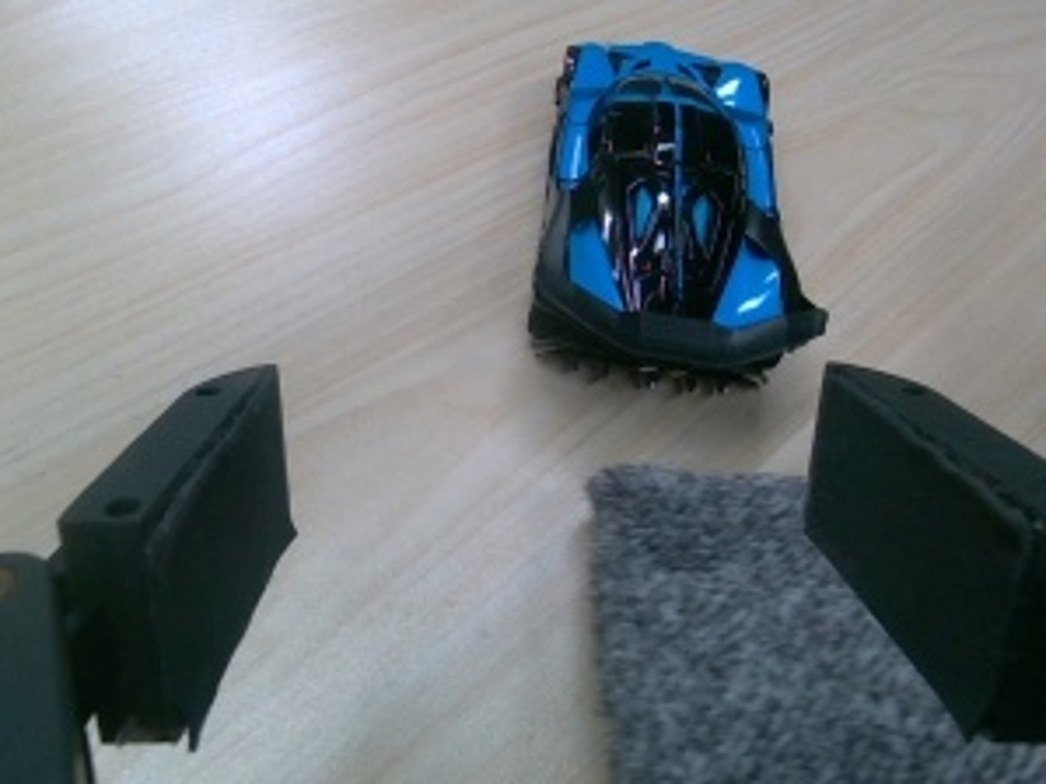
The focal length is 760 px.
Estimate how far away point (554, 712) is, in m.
0.153
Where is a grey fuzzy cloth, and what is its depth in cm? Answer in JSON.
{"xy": [764, 687], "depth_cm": 15.4}
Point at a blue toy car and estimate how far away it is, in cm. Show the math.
Location: (669, 299)
Endpoints: (547, 200), (779, 228)
Size in pixels = √((779 − 547)² + (228 − 200)²) = 234 px
Real size ≈ 6.2 cm
Depth = focal length × real size / size in pixels = 760 × 6.2 / 234 = 20.1 cm
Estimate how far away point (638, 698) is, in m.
0.152
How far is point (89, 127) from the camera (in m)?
0.247
